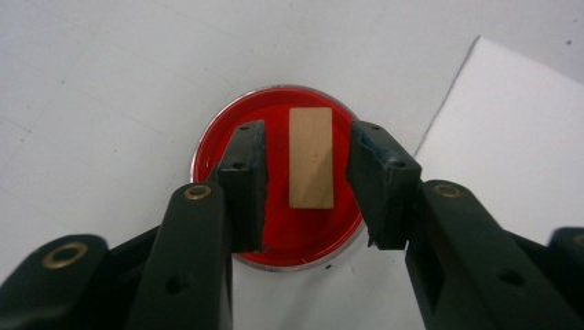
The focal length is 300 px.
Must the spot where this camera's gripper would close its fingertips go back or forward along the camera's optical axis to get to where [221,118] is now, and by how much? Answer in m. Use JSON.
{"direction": "forward", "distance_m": 0.023}

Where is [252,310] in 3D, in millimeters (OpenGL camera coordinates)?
(-18, -64, -132)

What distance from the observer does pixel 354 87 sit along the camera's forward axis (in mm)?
147

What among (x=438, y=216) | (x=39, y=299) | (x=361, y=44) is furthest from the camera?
(x=361, y=44)

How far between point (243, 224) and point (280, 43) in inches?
4.34

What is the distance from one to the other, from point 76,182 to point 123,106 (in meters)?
0.04

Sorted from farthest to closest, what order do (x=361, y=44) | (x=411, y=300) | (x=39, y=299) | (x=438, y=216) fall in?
(x=361, y=44) > (x=411, y=300) > (x=438, y=216) > (x=39, y=299)

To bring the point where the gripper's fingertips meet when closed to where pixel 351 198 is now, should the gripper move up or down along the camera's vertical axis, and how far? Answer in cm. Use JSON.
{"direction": "down", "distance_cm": 1.9}

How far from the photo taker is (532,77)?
143 millimetres

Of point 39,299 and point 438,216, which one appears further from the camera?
point 438,216

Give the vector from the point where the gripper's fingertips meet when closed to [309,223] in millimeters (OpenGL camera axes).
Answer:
(2, -29, -17)

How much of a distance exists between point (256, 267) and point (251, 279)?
0.034 feet

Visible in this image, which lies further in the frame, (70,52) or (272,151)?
(70,52)

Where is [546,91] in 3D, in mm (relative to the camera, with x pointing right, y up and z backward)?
(122, 35, -142)

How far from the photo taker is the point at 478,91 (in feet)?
0.47

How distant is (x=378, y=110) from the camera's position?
0.473 feet

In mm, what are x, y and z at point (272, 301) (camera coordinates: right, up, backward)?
(-9, -61, -132)

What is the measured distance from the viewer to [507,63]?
145 millimetres

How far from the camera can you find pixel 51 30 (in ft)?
0.52

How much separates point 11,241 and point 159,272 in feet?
0.48

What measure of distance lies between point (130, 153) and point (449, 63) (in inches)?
6.44

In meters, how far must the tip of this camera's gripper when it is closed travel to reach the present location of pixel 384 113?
0.06

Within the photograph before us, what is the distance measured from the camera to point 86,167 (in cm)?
14.6

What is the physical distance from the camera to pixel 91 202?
0.470 ft

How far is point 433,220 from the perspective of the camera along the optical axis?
0.216 ft

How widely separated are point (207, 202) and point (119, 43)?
0.14 metres

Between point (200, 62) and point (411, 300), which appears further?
point (200, 62)
